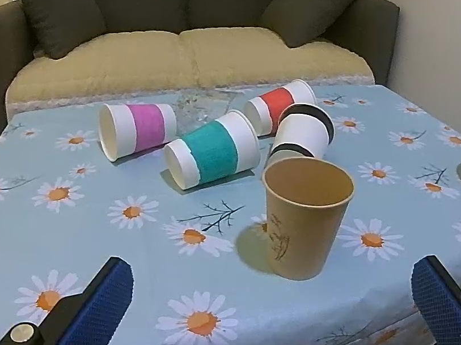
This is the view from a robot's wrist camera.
1. Scanning the image from left to right, is the teal-banded cup at pixel (223, 148) passed before the brown paper cup at pixel (308, 191)?
a) yes b) no
a)
2. Where would the brown paper cup at pixel (308, 191) land, bottom or top, once the image is given a quarter-turn counterclockwise?
a) bottom b) top
b)
